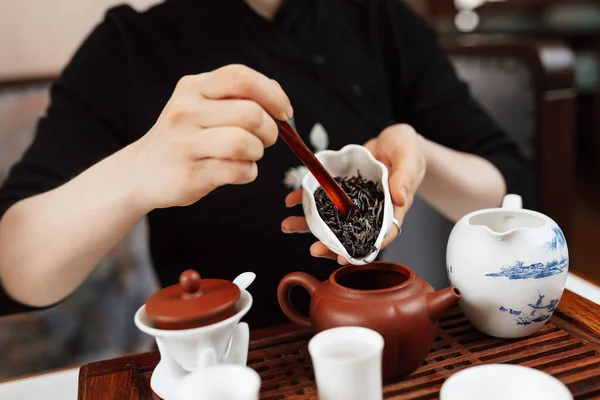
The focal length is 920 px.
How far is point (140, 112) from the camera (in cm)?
99.9
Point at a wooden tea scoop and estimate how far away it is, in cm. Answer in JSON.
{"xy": [315, 167], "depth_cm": 72.4}
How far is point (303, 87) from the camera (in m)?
1.04
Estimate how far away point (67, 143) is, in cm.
95.4
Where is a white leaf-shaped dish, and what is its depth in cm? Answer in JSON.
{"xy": [347, 169], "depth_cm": 81.7}
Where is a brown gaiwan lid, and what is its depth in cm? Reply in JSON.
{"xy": [193, 302], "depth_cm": 66.0}
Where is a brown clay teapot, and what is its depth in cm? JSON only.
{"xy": [375, 308], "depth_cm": 67.2}
